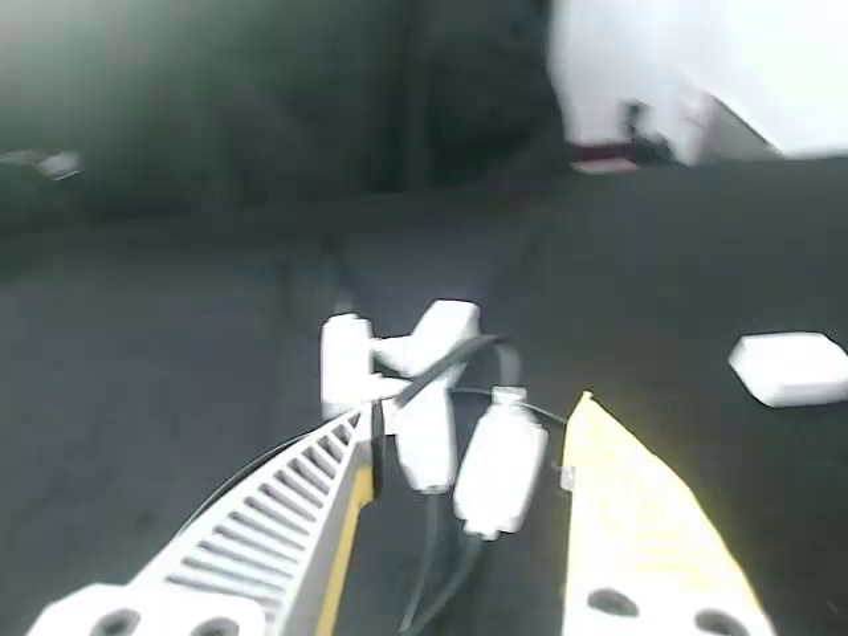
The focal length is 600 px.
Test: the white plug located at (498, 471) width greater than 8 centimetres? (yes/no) No
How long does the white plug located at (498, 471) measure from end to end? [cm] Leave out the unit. 5.9
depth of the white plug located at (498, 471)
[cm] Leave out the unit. 26.5
